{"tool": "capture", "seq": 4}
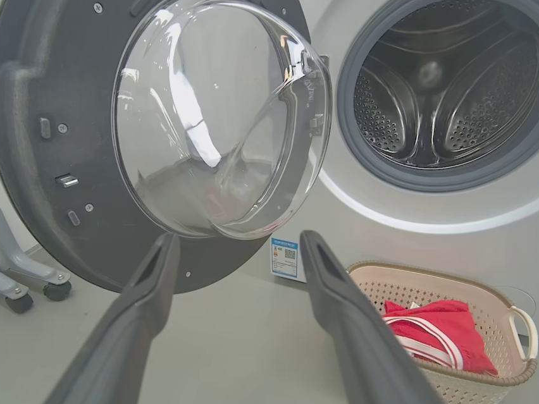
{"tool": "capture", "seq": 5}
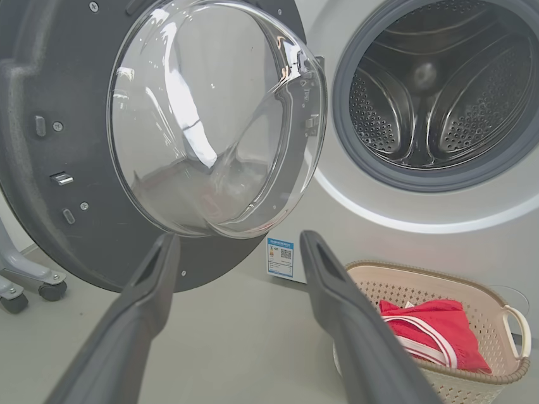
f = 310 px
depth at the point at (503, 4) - 17.5 inches
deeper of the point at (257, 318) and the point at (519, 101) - the point at (257, 318)
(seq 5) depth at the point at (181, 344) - 21.6 inches
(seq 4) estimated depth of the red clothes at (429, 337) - 21.4 inches
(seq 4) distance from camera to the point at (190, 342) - 21.9 inches
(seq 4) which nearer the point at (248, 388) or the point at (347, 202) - the point at (248, 388)
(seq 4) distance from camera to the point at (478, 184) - 22.4 inches
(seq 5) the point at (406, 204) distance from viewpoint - 24.3 inches
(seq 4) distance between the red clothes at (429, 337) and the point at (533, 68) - 17.4 inches
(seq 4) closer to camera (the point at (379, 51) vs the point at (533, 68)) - the point at (533, 68)
